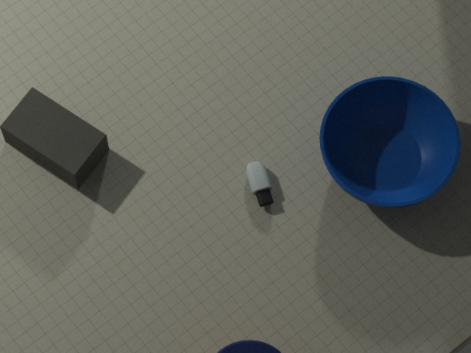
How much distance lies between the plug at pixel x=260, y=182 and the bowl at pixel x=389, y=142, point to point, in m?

About 0.121m.

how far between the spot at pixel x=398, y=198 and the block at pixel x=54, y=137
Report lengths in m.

About 0.295m.

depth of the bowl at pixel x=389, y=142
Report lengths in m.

About 1.177m.

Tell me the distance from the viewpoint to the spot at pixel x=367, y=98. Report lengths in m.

About 1.172m.

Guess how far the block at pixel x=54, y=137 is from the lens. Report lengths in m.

About 1.140m.

